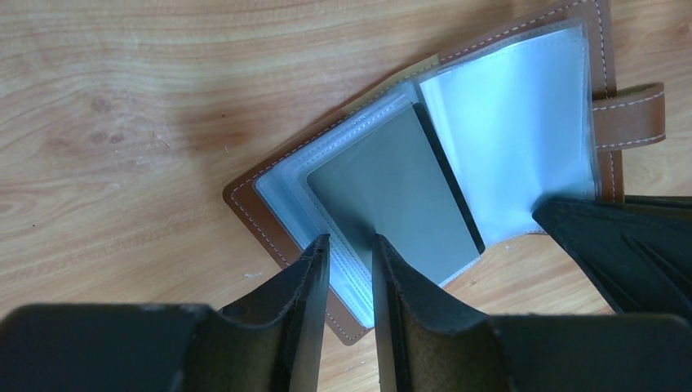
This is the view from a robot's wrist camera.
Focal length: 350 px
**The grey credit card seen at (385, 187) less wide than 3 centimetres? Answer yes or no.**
no

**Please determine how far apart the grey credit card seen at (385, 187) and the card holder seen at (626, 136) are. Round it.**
approximately 9 centimetres

